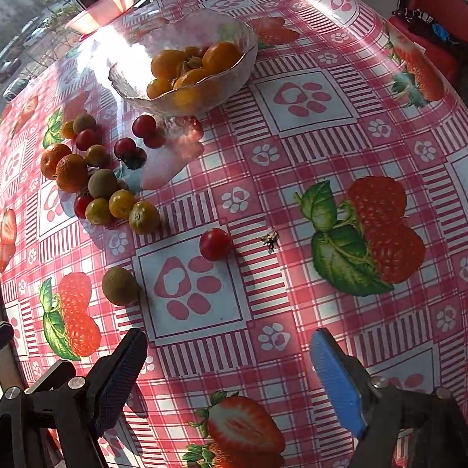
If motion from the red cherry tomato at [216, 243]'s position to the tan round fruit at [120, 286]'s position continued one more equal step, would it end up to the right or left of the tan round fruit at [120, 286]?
left
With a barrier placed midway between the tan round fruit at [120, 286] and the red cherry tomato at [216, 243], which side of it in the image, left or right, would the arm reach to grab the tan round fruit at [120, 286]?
left
